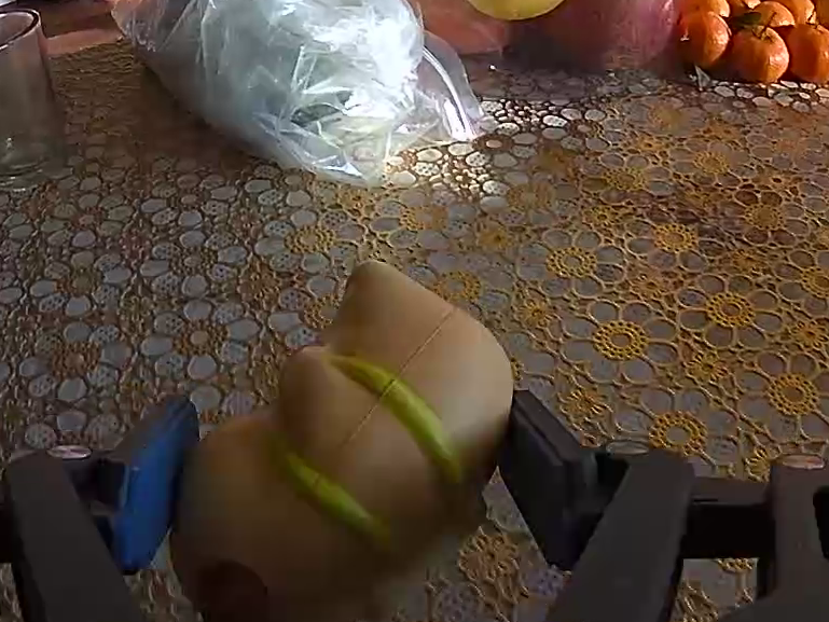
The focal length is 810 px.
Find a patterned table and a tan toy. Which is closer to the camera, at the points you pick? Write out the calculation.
Patterned table: at (734, 256), depth ≈ 30.6 cm
Tan toy: at (378, 450), depth ≈ 12.1 cm
Comparison: 12.1 < 30.6
Closer to the camera: tan toy
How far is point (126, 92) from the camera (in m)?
0.460
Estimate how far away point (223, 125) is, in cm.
36.8
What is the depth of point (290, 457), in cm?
12.1
